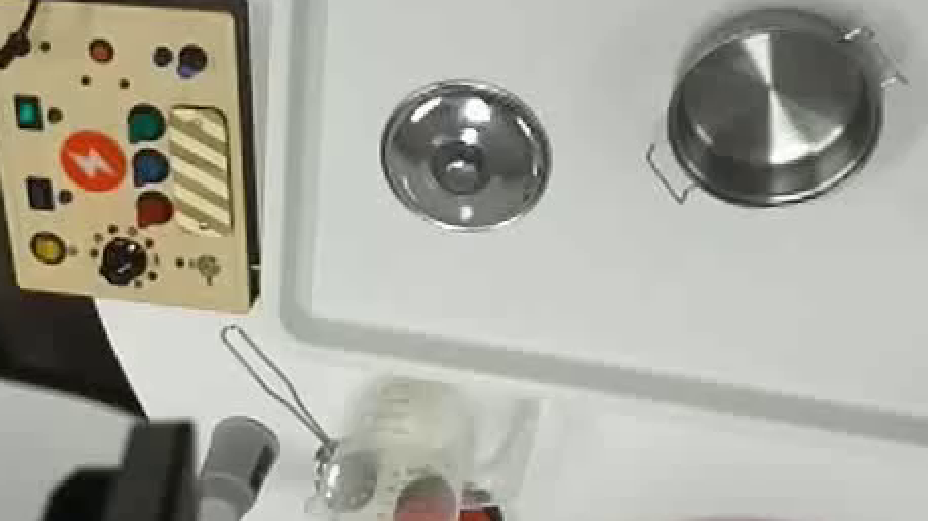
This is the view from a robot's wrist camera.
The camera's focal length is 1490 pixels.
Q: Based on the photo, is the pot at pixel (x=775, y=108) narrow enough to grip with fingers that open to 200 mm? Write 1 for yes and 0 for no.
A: 1
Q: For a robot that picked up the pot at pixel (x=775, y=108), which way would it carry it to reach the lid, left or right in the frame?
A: left
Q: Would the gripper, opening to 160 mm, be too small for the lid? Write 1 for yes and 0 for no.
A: 0
